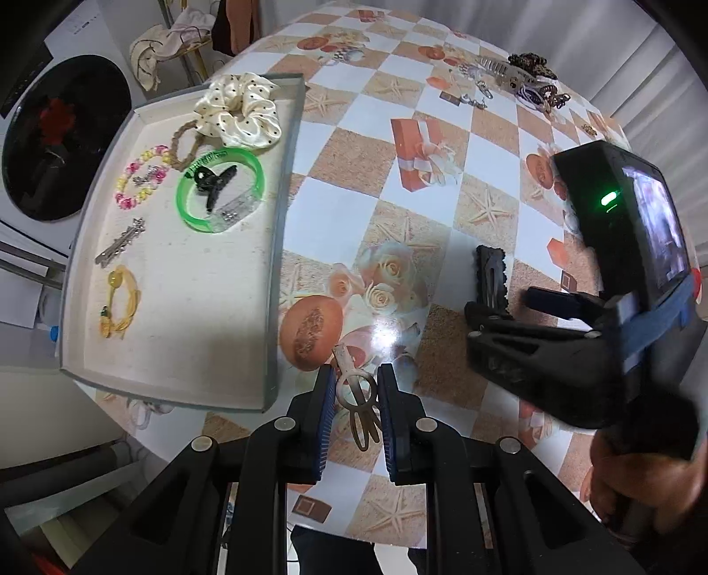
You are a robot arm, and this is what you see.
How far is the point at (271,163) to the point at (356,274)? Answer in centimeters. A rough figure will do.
12cm
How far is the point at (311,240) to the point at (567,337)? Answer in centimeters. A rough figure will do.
18cm
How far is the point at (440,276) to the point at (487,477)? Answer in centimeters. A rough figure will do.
16cm
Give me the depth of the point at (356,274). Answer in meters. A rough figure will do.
0.20m
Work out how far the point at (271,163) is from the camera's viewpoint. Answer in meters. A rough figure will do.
0.20m
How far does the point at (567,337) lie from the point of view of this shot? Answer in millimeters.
101mm
